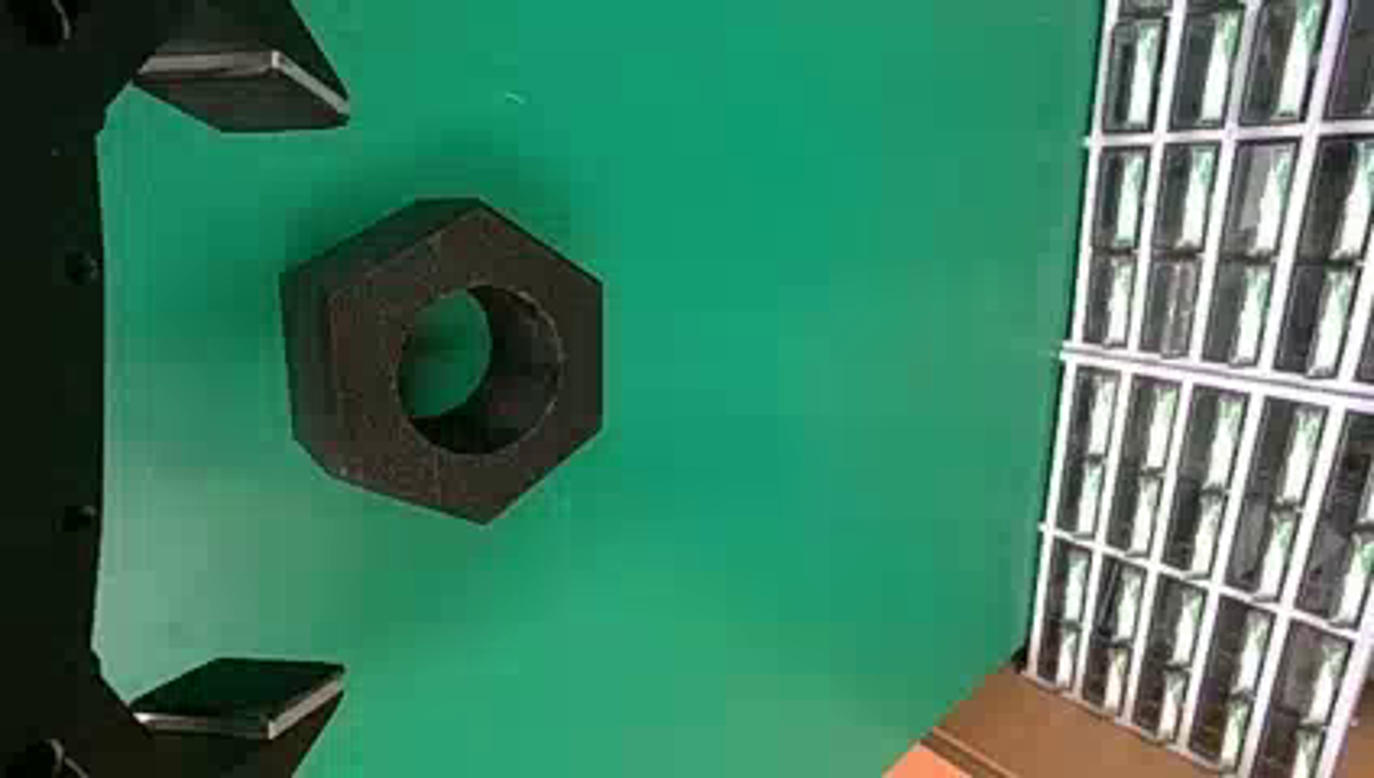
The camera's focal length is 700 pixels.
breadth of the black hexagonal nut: 3.7 in
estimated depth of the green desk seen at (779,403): 14.6 in
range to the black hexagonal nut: 7.2 in
